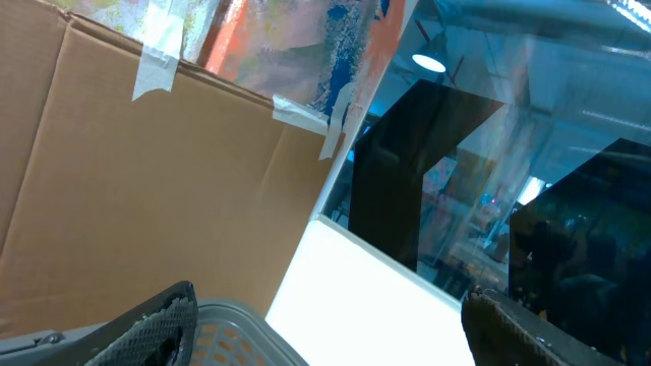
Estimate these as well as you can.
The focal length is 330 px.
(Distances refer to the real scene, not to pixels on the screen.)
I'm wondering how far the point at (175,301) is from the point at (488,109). approximately 75.3 centimeters
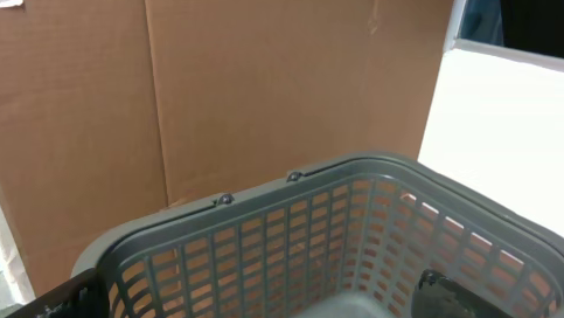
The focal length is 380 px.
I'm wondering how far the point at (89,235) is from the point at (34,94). approximately 19.8 centimeters
